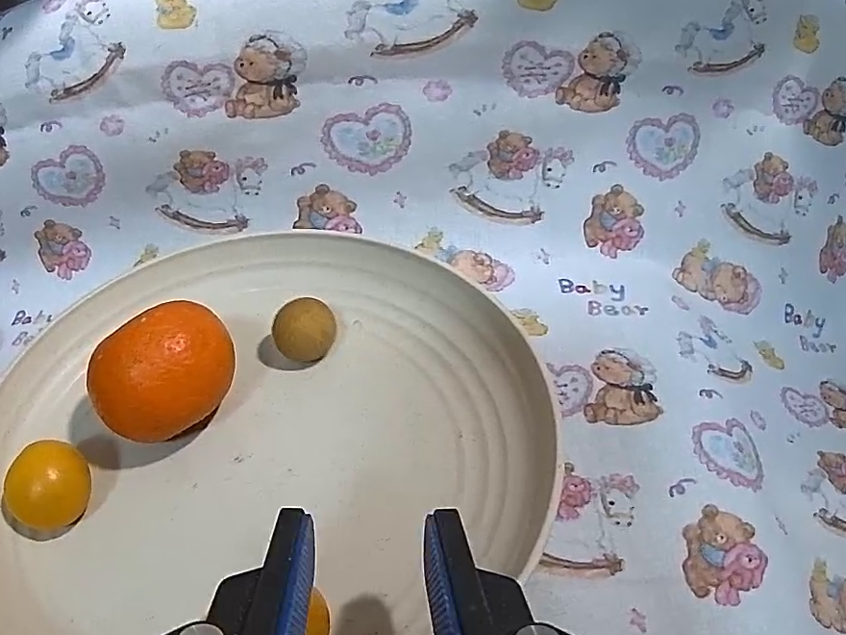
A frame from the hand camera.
### Would sliding the brown fruit @ column 305, row 332 rightward in the image start closing the horizontal gap to the yellow fruit @ column 45, row 486?
no

### Would shifting the brown fruit @ column 305, row 332 to the left, in the camera's view, reduce its clearance from the yellow fruit @ column 45, row 486?
yes

### In a Cartesian frame with y pointing up over the image, would subtracting the y of the brown fruit @ column 305, row 332 from the y of the yellow fruit @ column 45, row 486 give a positive or negative number?
negative

